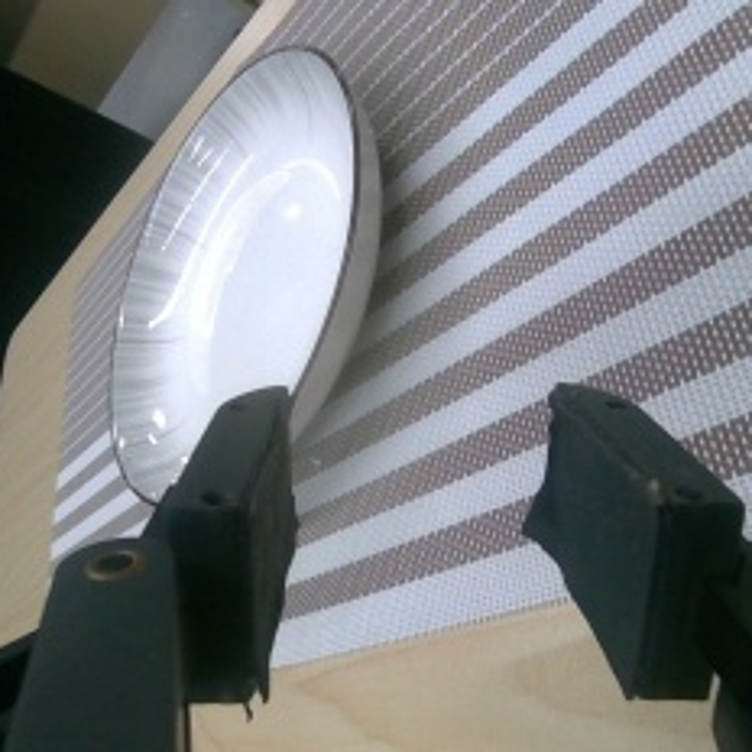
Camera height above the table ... 15 centimetres.
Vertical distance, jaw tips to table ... 7 centimetres.
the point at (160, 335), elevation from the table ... 2 centimetres.
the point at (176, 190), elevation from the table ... 3 centimetres.
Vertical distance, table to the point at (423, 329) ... 0 centimetres.
